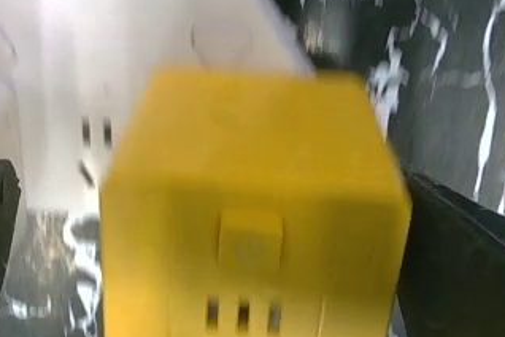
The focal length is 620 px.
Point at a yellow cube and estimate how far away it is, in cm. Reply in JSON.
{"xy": [254, 197], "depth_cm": 10.4}
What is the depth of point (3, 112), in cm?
16.1
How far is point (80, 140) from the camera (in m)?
0.173
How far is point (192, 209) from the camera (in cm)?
10.5
